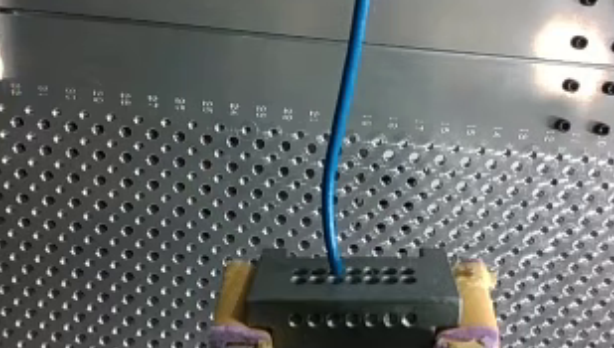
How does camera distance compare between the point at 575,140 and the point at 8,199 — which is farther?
the point at 8,199

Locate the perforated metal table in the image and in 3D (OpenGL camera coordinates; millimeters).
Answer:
(74,199), at (-181, -21, -483)

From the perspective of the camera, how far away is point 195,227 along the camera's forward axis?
48.1cm

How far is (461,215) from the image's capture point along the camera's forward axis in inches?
18.34

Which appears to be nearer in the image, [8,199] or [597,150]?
[597,150]

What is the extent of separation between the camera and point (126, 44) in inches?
17.52

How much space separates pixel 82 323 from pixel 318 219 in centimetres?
21.7

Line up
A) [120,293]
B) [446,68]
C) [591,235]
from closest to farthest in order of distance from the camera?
1. [446,68]
2. [591,235]
3. [120,293]

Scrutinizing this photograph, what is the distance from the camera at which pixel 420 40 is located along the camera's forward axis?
0.43 m

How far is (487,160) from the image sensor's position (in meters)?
0.45

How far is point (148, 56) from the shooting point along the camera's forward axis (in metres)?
0.45

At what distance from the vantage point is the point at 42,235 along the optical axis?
48.9cm

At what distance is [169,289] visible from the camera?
500 mm

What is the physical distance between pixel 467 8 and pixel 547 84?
0.08 m

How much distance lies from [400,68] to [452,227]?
133 mm

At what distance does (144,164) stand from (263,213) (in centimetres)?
9.8

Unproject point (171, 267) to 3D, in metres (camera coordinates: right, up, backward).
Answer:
(-0.109, -0.076, -0.491)

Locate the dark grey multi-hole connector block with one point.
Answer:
(352, 285)

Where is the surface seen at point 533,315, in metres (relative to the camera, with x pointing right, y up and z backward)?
(0.189, -0.118, -0.486)
